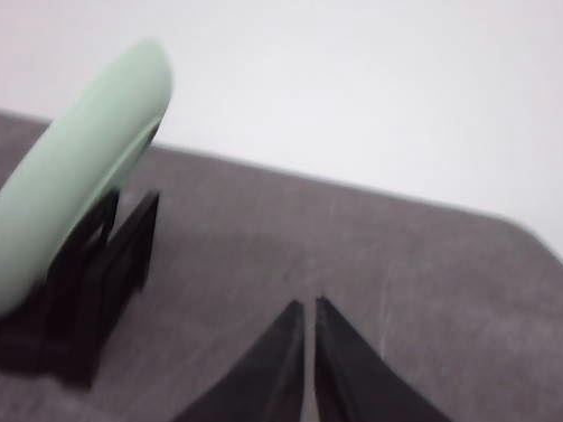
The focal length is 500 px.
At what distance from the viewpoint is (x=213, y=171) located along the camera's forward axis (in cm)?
67.9

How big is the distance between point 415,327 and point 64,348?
11.01 inches

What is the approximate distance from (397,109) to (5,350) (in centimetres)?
54.8

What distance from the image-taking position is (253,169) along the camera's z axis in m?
0.718

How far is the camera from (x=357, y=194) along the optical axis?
2.395ft

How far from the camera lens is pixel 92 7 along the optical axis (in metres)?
0.649

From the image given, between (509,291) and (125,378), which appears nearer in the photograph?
(125,378)

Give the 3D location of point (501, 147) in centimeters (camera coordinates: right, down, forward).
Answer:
(31.4, -9.1, 70.5)

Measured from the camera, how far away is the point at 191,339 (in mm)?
367

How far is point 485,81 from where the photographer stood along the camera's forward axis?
671mm

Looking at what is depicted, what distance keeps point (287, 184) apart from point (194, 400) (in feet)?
1.357

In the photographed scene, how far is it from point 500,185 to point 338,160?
24.2 cm

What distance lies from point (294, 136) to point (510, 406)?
17.59 inches

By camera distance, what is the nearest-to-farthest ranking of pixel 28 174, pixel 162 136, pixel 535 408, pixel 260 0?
1. pixel 28 174
2. pixel 535 408
3. pixel 260 0
4. pixel 162 136

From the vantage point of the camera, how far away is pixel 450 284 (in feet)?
1.734

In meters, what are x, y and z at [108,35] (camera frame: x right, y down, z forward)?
(-0.223, -0.227, 0.663)

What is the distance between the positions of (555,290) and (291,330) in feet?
1.859

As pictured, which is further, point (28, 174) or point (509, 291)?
point (509, 291)

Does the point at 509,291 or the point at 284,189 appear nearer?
the point at 509,291

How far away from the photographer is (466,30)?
648 millimetres

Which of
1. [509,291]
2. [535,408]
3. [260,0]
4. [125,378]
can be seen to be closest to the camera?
[125,378]

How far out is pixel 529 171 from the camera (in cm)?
71.6

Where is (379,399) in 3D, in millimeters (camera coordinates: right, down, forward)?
(15, 29, 80)
